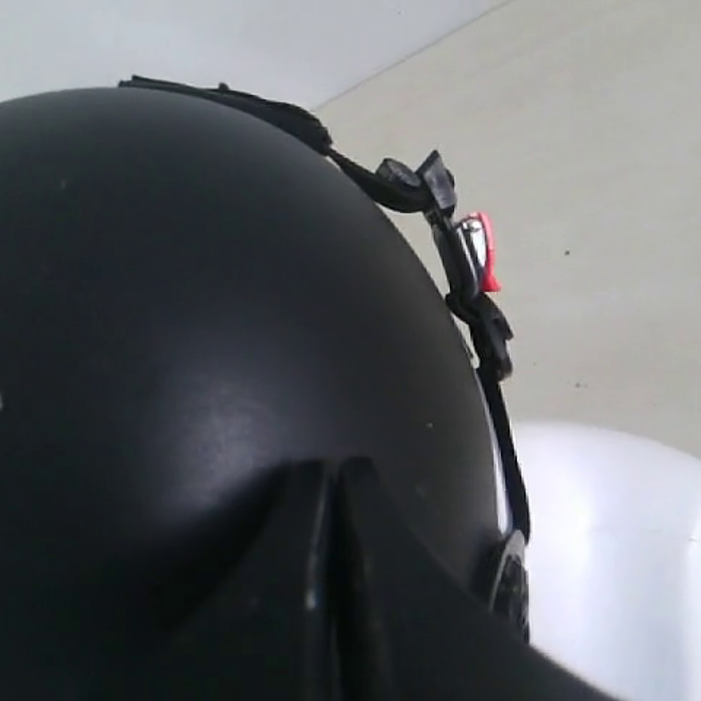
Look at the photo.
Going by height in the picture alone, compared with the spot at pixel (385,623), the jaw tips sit higher.
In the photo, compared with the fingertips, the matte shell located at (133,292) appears higher.
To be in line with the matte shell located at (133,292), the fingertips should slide 0.03 m to the left.
